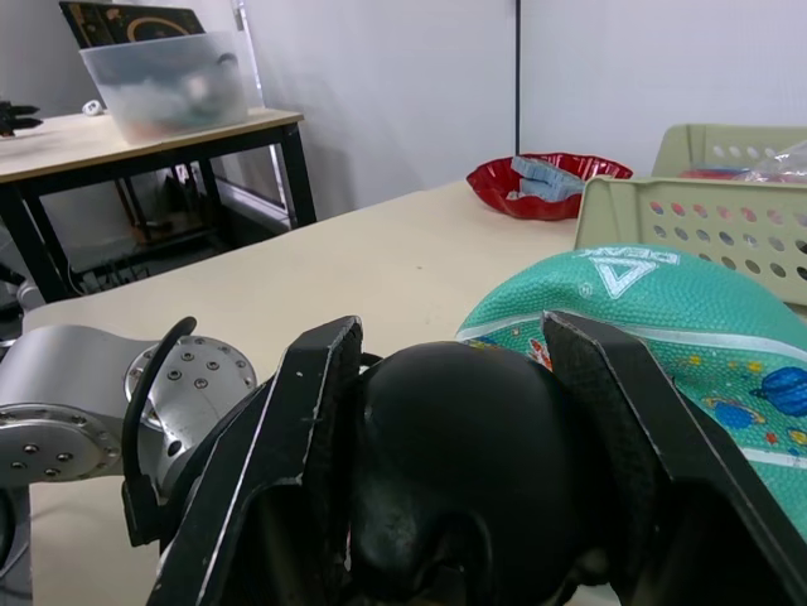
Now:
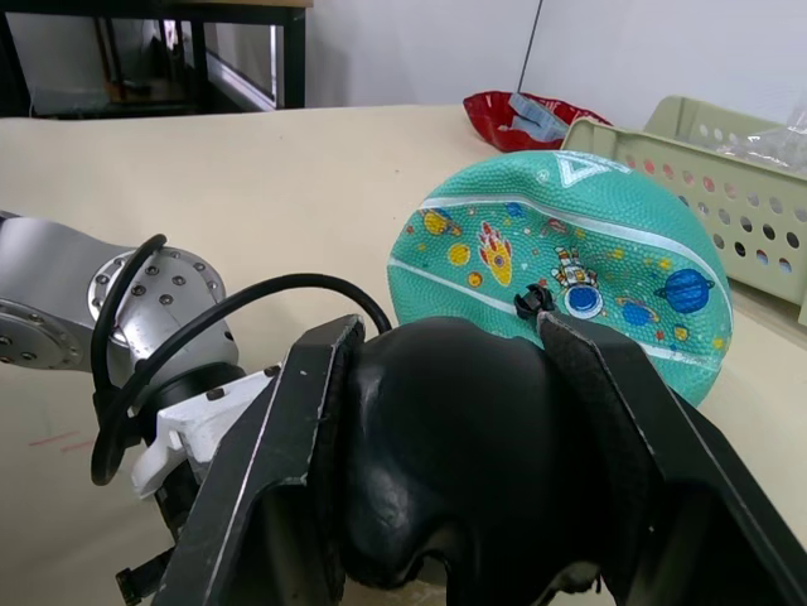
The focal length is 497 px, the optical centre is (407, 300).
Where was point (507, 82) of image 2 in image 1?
[504, 143]
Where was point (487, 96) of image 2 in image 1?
[489, 167]
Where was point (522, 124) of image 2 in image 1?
[530, 186]
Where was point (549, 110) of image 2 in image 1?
[553, 165]
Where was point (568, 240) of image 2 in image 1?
hidden
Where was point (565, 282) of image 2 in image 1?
hidden
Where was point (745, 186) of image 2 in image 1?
[791, 209]
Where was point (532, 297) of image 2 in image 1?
hidden
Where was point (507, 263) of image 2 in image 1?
hidden
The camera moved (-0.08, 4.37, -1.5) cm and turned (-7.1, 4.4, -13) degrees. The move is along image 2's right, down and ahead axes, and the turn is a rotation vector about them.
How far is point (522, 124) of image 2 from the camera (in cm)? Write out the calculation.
Match in image 1: (530, 186)
Lens distortion: small
With the camera's turn undone = (530, 186) rotated by (7.1, -4.4, 13) degrees = (524, 149)
Disparity in y = 149 - 124 = 25 px
Pixels from centre = 149 - 300 = -151 px
Depth = (focal length * move down - pixels from centre * move ahead) / disparity = (497 * 4.37 - (-151) * (-1.5)) / 25 = (2171.89 - 226.5) / 25 = 1945.39 / 25 = 77.8 cm
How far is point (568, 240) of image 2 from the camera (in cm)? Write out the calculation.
Match in image 1: hidden, so can't triangulate
Depth by eye: about 23.5 cm
